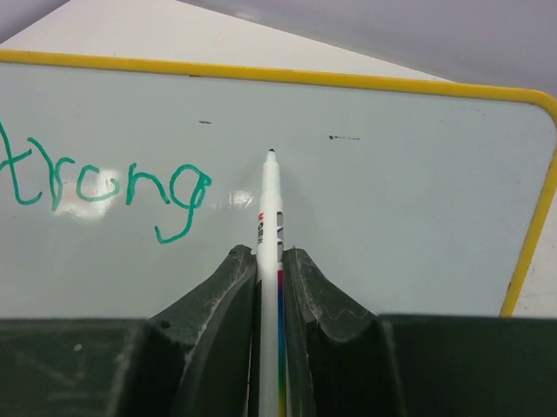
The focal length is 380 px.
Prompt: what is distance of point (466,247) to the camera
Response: Looks like 19.7 cm.

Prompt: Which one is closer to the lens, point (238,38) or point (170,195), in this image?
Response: Point (170,195) is closer.

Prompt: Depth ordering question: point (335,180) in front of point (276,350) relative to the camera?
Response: No

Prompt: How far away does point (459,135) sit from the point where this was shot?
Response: Depth: 17.9 cm.

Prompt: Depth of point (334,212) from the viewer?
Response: Point (334,212) sits about 19.7 cm away.

